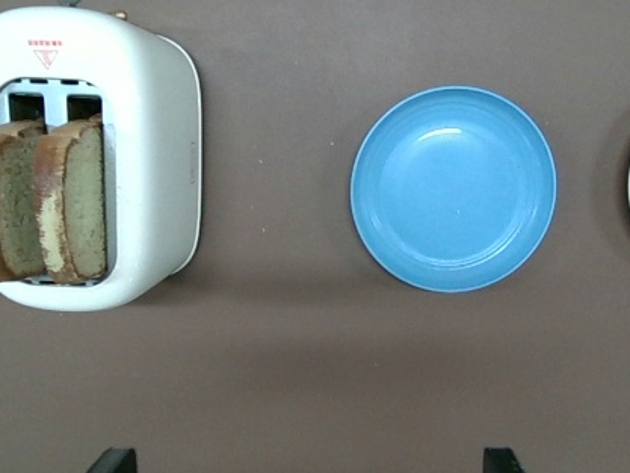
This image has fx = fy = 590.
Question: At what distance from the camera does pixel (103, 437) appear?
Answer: 0.645 meters

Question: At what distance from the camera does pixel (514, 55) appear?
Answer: 0.555 meters

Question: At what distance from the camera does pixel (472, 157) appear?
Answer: 0.567 meters

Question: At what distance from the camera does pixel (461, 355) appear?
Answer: 0.608 meters

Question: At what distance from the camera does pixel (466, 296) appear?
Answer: 0.597 meters

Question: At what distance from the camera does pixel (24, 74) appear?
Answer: 0.424 meters

